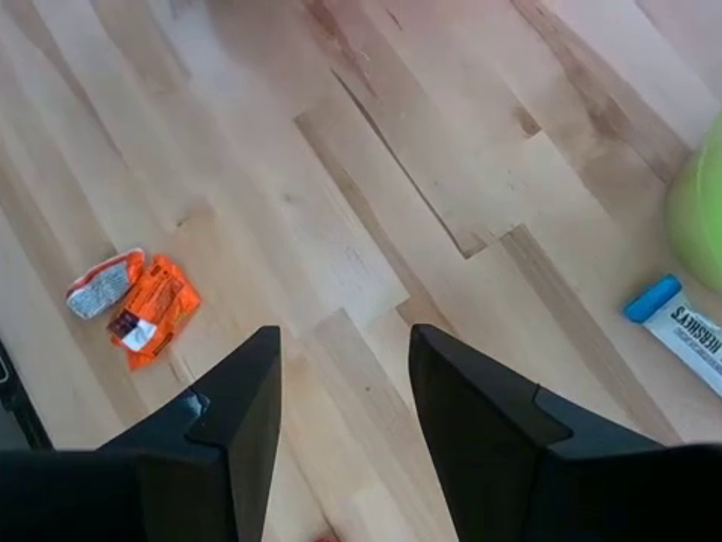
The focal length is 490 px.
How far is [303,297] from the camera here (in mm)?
354

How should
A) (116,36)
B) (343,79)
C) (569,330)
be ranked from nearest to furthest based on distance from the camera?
(569,330) < (343,79) < (116,36)

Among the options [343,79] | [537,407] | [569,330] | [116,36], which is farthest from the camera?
[116,36]

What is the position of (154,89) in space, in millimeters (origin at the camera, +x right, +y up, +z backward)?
(-167, 146, -377)

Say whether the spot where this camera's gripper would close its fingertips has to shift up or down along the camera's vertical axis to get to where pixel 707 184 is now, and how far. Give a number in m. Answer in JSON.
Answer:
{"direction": "up", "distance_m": 0.058}

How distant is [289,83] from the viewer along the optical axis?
359mm

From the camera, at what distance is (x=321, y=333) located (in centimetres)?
35.2

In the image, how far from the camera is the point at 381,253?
1.134ft

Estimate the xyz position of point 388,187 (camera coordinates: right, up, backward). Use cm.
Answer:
(1.9, 5.8, -34.6)

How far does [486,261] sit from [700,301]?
125 millimetres

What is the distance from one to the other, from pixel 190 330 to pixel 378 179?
7.18 inches

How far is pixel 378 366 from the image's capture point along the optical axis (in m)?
0.345

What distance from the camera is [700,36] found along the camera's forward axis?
317mm

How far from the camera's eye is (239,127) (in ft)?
1.195

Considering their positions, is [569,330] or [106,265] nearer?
[569,330]

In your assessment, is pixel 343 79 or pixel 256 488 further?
pixel 343 79

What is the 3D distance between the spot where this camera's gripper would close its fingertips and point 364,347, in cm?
24.0

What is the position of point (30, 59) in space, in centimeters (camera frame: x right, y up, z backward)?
(-29.0, 18.6, -39.7)

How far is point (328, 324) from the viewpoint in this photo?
351 mm

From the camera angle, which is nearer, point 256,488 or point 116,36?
point 256,488

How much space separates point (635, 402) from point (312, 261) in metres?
0.226

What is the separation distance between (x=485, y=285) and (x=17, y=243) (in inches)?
15.24

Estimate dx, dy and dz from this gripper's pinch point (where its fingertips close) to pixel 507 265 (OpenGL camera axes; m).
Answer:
(0.096, 0.021, -0.222)

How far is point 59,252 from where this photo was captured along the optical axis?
0.388 metres

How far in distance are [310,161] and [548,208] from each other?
16.4 centimetres

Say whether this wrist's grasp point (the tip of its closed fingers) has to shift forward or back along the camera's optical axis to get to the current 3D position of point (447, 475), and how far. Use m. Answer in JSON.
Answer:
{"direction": "back", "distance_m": 0.020}

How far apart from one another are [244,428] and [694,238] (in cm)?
28.5
